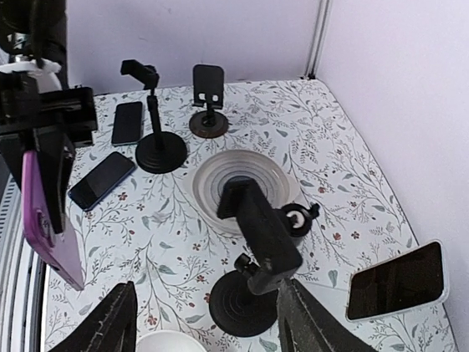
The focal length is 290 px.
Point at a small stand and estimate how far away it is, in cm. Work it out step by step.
Location: (207, 124)
Edges: (207, 138), (213, 66)
Apparent span = √((213 − 207)² + (138 − 66)²) = 72 px
Actual span ≈ 16.3 cm
Depth = focal length × actual span ÷ apparent span = 290 × 16.3 ÷ 72 = 65.7 cm
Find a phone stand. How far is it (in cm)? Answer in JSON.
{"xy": [243, 302], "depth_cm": 38.4}
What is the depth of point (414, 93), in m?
0.447
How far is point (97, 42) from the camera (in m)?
0.718
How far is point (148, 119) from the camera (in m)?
0.689
